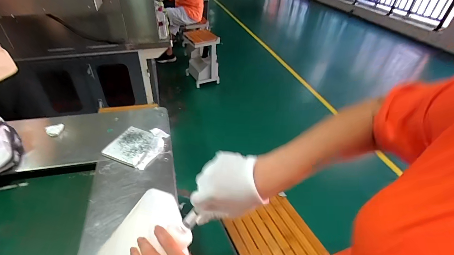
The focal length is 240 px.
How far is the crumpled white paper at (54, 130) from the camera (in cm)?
88.0
